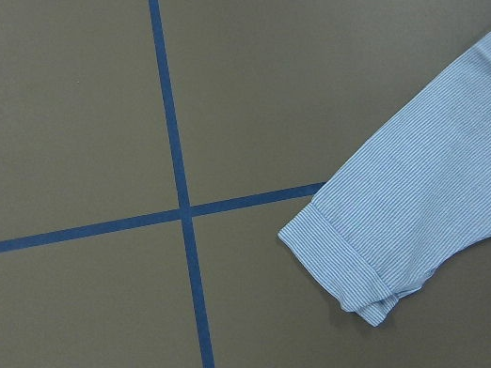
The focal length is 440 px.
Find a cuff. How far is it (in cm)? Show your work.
Position in the image: (326, 255)
Edges: (293, 219), (384, 317)
Apparent size = sqrt((384 - 293)^2 + (317 - 219)^2) = 134 px
Actual size: about 11.6 cm
Depth = focal length * actual size / apparent size = 440 * 11.6 / 134 = 38.1 cm
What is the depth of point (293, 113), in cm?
43.5
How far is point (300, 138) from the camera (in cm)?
42.9
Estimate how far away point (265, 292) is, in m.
0.391
